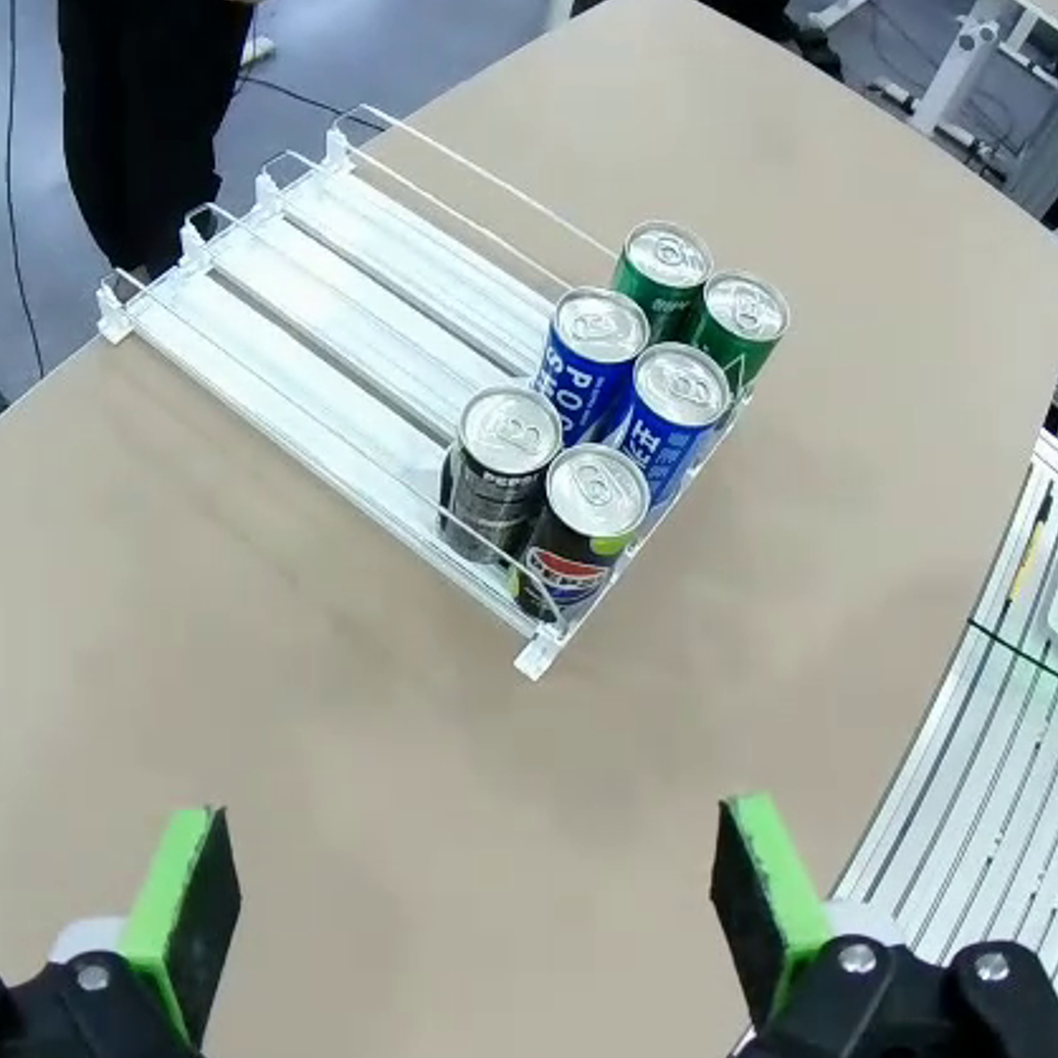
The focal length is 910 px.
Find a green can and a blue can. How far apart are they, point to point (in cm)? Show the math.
Green can: pixel (661, 272), depth ≈ 48.8 cm
Blue can: pixel (679, 385), depth ≈ 45.1 cm
Offset in the image plane ≈ 7.1 cm
Depth offset = 48.8 − 45.1 = 3.7 cm
Straight-line distance = √(offset in the image plane² + depth offset²) = √(7.1² + 3.7²) = 8.0 cm
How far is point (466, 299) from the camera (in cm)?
63.3
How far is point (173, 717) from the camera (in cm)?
48.4
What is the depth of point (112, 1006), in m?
0.09
